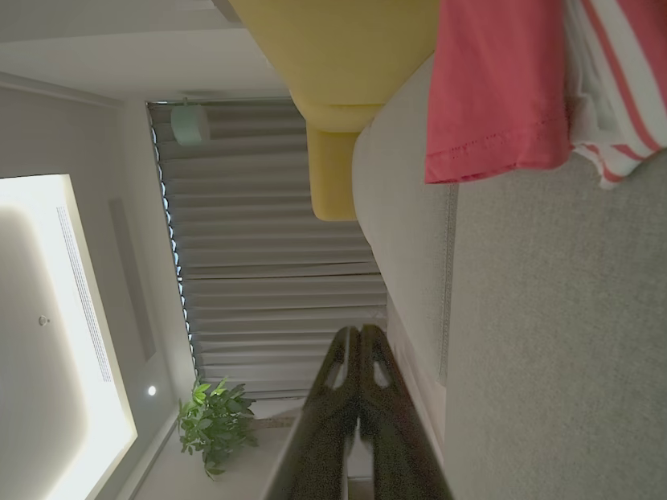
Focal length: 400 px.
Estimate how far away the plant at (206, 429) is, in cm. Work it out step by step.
Actual size: about 59.4 cm
Edge pixels: (179, 433), (250, 423)
Size in the image = sqrt((250 - 179)^2 + (433 - 423)^2) = 72 px
Distance from the camera = focal length * actual size / size in the image = 400 * 59.4 / 72 = 330.0 cm
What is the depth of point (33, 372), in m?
2.363
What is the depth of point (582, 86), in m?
0.134
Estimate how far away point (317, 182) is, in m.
2.759
